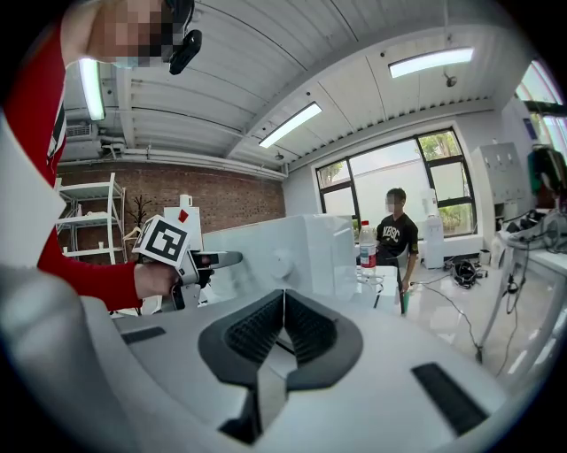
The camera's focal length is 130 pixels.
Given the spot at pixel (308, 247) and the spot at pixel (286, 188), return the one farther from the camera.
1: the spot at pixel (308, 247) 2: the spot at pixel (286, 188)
2
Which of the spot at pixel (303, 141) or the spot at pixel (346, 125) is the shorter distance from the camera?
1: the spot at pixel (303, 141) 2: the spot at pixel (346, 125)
2
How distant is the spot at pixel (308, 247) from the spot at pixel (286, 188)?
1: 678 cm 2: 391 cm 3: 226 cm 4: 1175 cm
2
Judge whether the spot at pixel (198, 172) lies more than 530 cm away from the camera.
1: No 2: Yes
1
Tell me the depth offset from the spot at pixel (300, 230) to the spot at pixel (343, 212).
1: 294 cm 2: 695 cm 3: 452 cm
1
